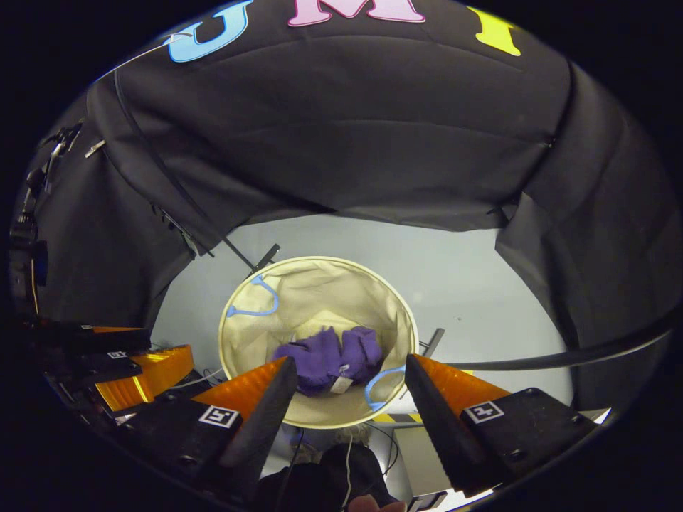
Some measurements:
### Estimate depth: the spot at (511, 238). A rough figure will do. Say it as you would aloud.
Eighty-four centimetres

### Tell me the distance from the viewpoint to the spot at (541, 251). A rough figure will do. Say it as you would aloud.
Seventy-two centimetres

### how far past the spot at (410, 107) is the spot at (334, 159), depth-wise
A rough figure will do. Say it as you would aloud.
Twenty-two centimetres

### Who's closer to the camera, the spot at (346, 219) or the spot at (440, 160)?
The spot at (440, 160)

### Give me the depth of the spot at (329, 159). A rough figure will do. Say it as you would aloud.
Seventy-three centimetres

